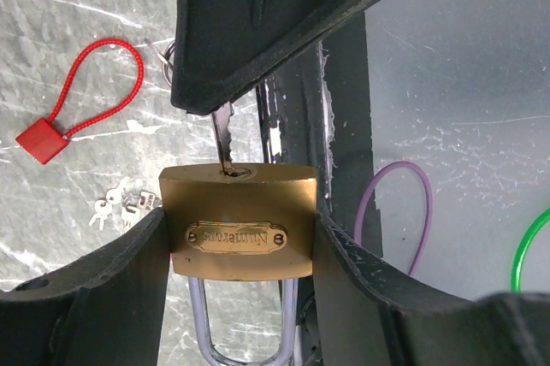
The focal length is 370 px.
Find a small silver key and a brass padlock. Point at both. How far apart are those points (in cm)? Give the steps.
Small silver key: at (130, 209), depth ≈ 38.7 cm
Brass padlock: at (240, 216), depth ≈ 13.4 cm
Offset in the image plane ≈ 13.2 cm
Depth offset = 38.7 − 13.4 = 25.3 cm
Total distance = √(offset in the image plane² + depth offset²) = √(13.2² + 25.3²) = 28.5 cm
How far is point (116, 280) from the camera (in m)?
0.081
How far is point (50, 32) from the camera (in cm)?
33.8
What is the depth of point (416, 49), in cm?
41.4
